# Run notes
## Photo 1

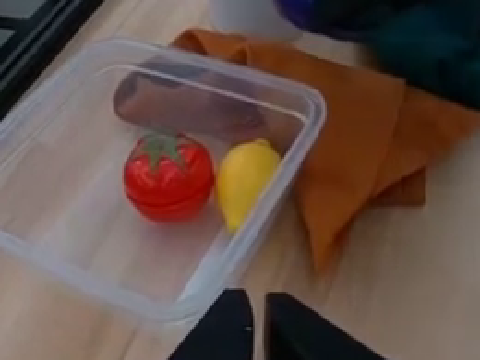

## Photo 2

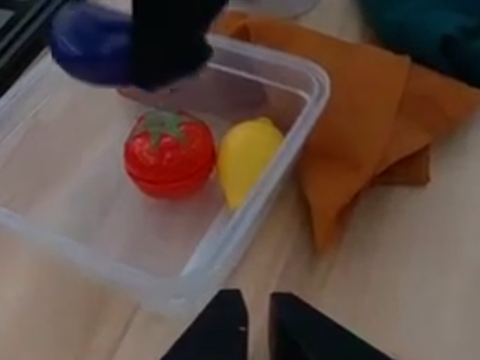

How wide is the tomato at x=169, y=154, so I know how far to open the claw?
roughly 5.3 cm
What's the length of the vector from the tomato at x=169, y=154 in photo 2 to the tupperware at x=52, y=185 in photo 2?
roughly 10.0 cm
